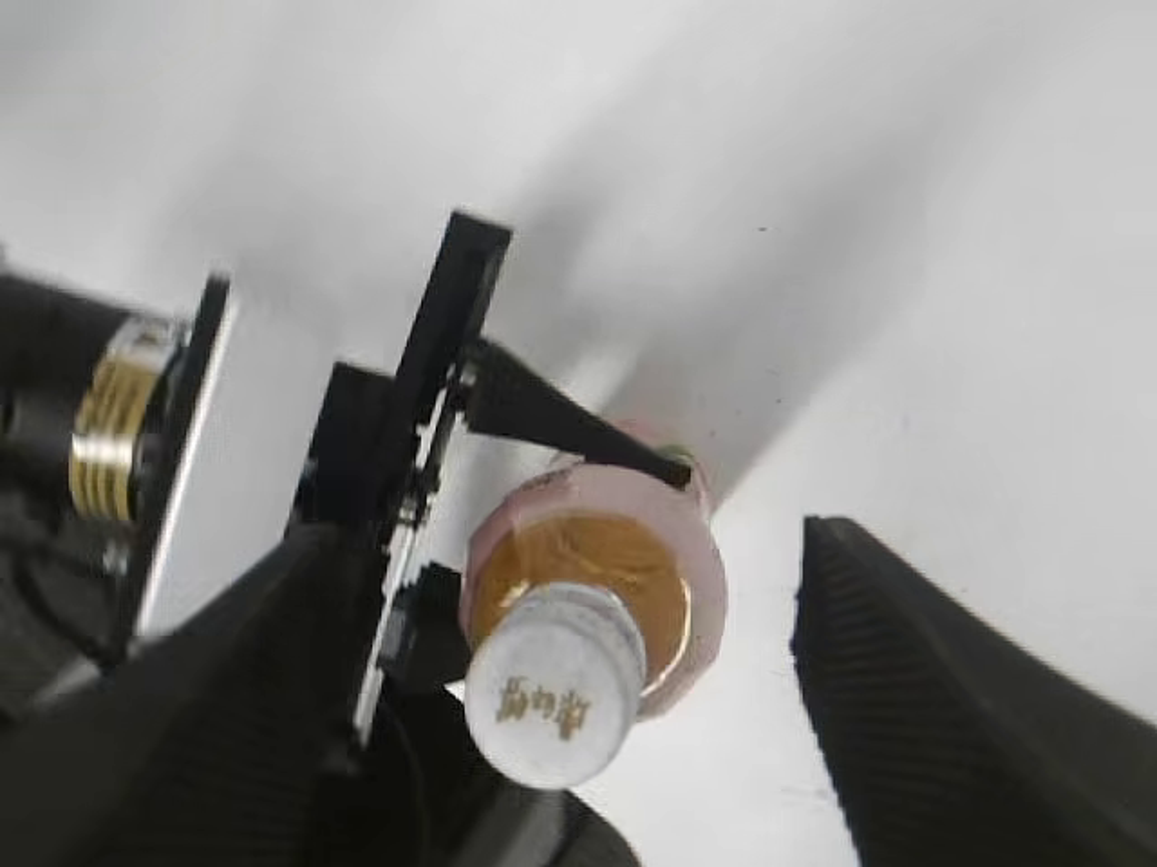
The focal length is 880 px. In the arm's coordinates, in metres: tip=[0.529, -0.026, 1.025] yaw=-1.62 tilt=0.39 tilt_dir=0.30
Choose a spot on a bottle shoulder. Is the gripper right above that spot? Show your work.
Bottle shoulder: at (615, 568)
Going straight down, the gripper lands at: (618, 489)
Offset right in the image: about 0.001 m
Offset up in the image: about -0.015 m
Image right, in the arm's axes = (cos(yaw), sin(yaw)) = (cos(-1.62), sin(-1.62)) = (-0.049, -0.999)
Image up, in the arm's axes = (-sin(yaw), cos(yaw)) = (0.999, -0.049)
Move = offset right * image right + offset up * image up = 0.001 * (-0.049, -0.999) + (-0.015) * (0.999, -0.049) = (-0.015, 0.000) m
Goal = tip + move = (0.529, -0.026) + (-0.015, 0.000) = (0.514, -0.026) m
Length of the move = sqrt((-0.015)^2 + 0.000^2) = 0.015 m
Lined up (within 0.02 m)? 0.015 < 0.02, so yes
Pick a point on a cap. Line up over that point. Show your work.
Cap: at (552, 699)
Going straight down, the gripper lands at: (618, 489)
Offset right in the image: about -0.007 m
Offset up in the image: about -0.026 m
Image right, in the arm's axes = (cos(yaw), sin(yaw)) = (cos(-1.62), sin(-1.62)) = (-0.049, -0.999)
Image up, in the arm's axes = (-sin(yaw), cos(yaw)) = (0.999, -0.049)
Move = offset right * image right + offset up * image up = -0.007 * (-0.049, -0.999) + (-0.026) * (0.999, -0.049) = (-0.026, 0.008) m
Goal = tip + move = (0.529, -0.026) + (-0.026, 0.008) = (0.503, -0.018) m
Length of the move = sqrt((-0.026)^2 + 0.008^2) = 0.027 m
Lined up before the move (within 0.02 m)? 0.027 >= 0.02, so no
